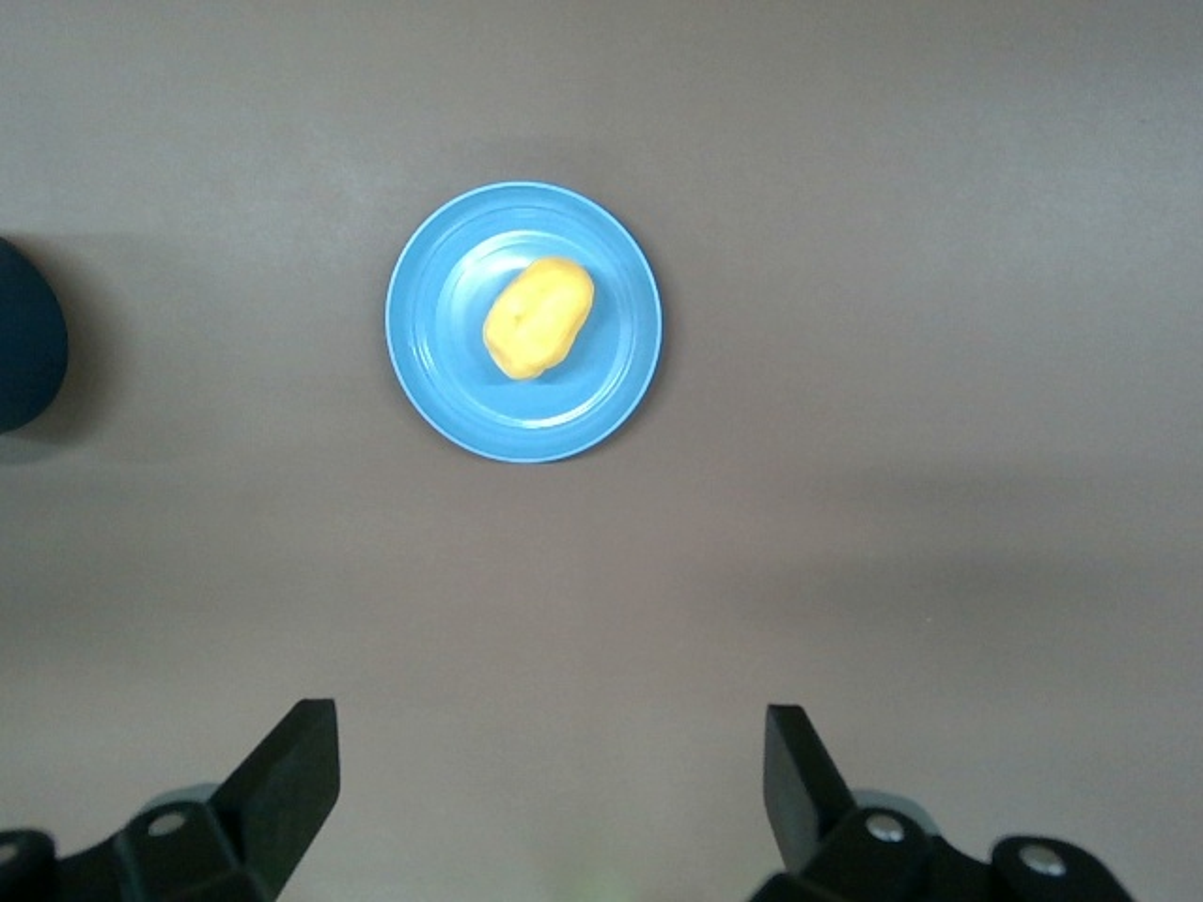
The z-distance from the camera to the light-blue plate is 0.524 m.
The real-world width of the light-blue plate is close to 0.199 m.
